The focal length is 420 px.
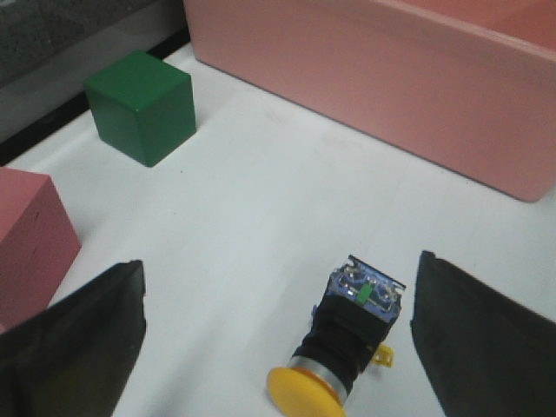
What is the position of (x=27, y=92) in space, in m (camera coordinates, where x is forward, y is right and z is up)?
(0.273, -0.160, 0.061)

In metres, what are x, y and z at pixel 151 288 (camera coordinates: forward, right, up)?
(0.234, -0.069, -0.054)

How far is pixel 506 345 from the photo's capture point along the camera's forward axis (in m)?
0.075

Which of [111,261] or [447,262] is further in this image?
[111,261]

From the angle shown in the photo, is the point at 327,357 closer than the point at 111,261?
Yes

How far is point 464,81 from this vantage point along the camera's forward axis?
0.254m

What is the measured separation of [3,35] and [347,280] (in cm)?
23.1

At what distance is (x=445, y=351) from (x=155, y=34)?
0.336 m

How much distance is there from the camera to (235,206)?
0.275 metres

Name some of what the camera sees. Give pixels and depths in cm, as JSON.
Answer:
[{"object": "button", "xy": [348, 334], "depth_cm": 19.4}]

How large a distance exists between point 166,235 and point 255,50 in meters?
0.161

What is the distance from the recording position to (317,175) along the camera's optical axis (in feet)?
0.975

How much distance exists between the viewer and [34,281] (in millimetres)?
208

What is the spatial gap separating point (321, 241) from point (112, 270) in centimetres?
17.7

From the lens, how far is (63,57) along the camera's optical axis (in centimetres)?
28.3

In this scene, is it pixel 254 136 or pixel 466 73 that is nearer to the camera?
pixel 466 73

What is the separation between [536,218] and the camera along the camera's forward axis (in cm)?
28.6

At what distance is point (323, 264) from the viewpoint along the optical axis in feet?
0.825
